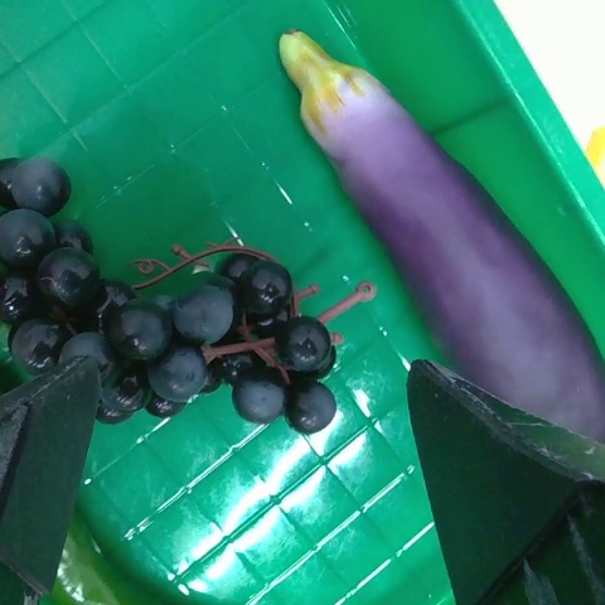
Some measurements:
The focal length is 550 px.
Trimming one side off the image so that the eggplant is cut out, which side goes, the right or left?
right

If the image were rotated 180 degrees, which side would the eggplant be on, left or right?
left

